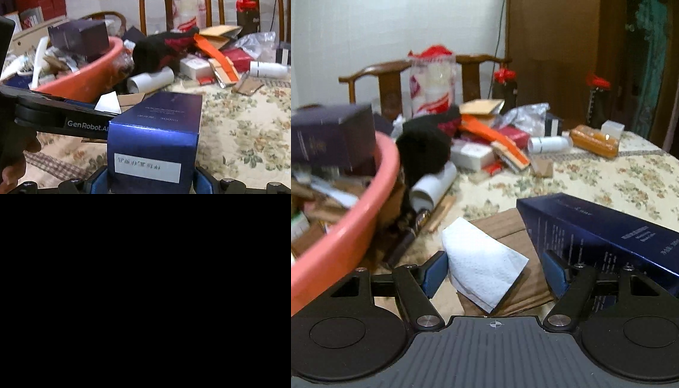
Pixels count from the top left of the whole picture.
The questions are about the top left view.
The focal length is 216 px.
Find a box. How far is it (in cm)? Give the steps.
Position in the image: (155, 145)
Opposite edges: (107, 139), (196, 151)
Size in pixels = √((196 - 107)² + (151 - 139)²) = 90 px
Physical size ≈ 4.7 cm
Distance from the camera = focal length · physical size / size in pixels = 216 · 4.7 / 90 = 11.3 cm
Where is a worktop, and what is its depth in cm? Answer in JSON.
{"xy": [276, 133], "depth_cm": 29.5}
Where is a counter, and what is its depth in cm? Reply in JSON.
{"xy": [290, 133], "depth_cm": 28.7}
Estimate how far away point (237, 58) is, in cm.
47.7
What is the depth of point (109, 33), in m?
1.623
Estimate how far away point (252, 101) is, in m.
0.376
